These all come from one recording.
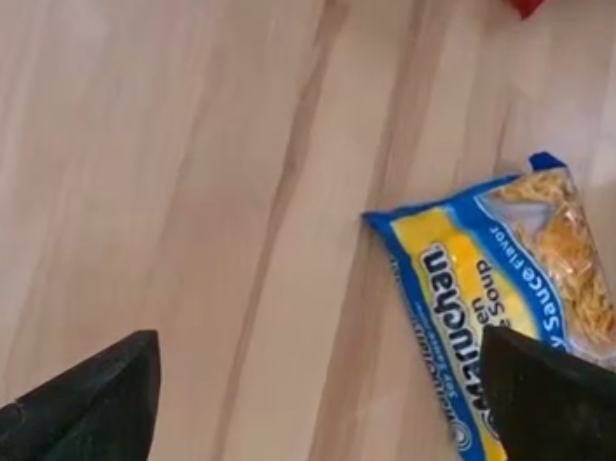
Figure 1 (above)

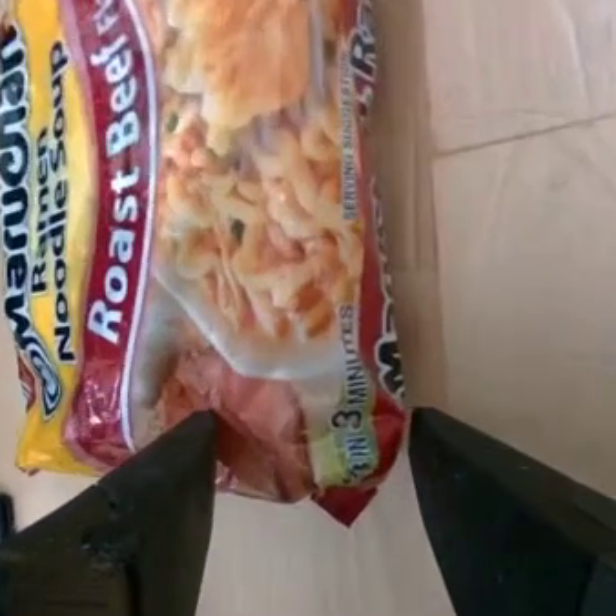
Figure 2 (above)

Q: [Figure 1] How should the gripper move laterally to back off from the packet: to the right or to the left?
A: Left.
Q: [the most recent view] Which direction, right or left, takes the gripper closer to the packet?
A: Left.
